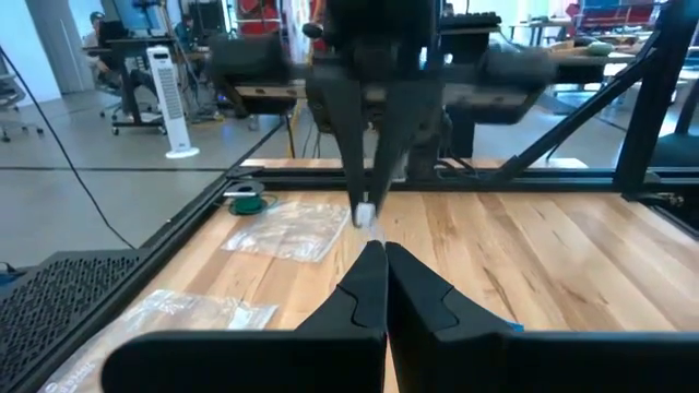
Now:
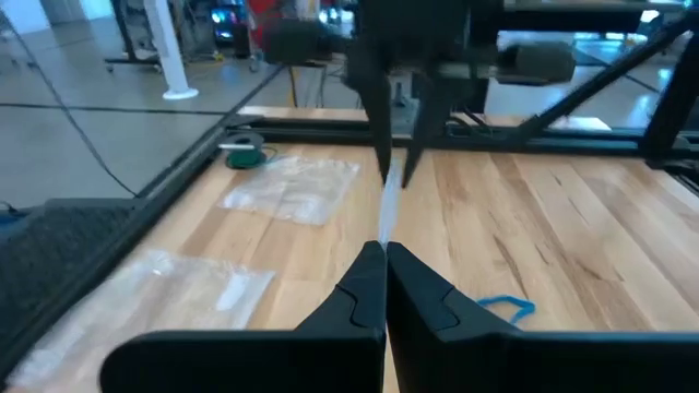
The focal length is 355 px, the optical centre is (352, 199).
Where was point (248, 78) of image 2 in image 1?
[248, 136]
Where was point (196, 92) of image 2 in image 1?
[197, 150]
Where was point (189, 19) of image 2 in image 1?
[193, 84]
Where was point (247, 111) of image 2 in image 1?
[248, 163]
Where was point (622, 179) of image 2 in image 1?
[601, 211]
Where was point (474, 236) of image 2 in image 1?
[464, 267]
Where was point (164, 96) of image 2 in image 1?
[167, 155]
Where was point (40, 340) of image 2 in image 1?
[51, 378]
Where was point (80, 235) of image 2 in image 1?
[84, 285]
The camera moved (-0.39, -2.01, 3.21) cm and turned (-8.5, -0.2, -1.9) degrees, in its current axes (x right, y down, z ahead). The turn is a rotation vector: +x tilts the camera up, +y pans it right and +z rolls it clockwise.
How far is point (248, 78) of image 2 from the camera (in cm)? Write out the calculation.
Same point in image 1: (248, 136)
Lens distortion: small
With the camera's turn undone = (248, 136) rotated by (8.5, 0.2, 1.9) degrees = (248, 76)
Shift in y = 76 - 78 = -2 px, too small to triangulate
Estimated depth ~ 359.0 cm
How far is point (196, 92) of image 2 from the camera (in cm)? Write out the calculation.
Same point in image 1: (197, 150)
Lens distortion: small
With the camera's turn undone = (197, 150) rotated by (8.5, 0.2, 1.9) degrees = (196, 90)
Shift in y = 90 - 92 = -2 px, too small to triangulate
Estimated depth ~ 321.3 cm
